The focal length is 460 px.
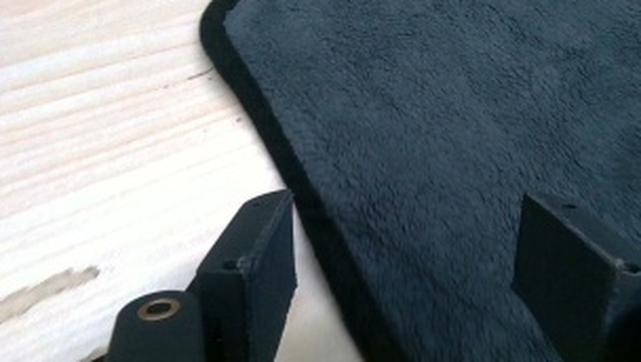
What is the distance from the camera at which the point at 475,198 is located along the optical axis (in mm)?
146

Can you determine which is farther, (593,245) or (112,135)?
(112,135)

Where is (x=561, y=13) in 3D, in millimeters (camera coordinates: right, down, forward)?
(109, -75, 197)

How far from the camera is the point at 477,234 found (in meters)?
0.139

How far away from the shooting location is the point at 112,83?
0.560 feet

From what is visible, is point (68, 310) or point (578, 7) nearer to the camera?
point (68, 310)

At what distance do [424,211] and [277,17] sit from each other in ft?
0.336

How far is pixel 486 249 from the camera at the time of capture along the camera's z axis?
0.447 ft

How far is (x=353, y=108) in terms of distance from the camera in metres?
0.166

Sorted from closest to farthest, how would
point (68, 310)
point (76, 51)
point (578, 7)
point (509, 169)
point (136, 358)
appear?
point (136, 358)
point (68, 310)
point (509, 169)
point (76, 51)
point (578, 7)

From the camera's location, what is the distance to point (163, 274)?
0.133 meters

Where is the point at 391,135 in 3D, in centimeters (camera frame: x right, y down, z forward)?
(2.5, -1.6, 16.0)

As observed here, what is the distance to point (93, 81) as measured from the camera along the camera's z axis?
6.75 inches

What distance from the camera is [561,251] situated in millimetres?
80

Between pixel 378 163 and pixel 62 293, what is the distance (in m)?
0.099

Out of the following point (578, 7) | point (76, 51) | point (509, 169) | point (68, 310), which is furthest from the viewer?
point (578, 7)

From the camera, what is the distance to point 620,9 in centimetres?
19.9

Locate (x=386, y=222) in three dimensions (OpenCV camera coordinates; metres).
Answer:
(0.021, 0.013, 0.141)

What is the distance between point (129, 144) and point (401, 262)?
9.6 centimetres

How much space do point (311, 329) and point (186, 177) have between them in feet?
0.206

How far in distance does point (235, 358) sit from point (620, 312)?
0.061m

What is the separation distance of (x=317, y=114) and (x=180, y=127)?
47 millimetres

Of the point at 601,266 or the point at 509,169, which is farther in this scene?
the point at 509,169
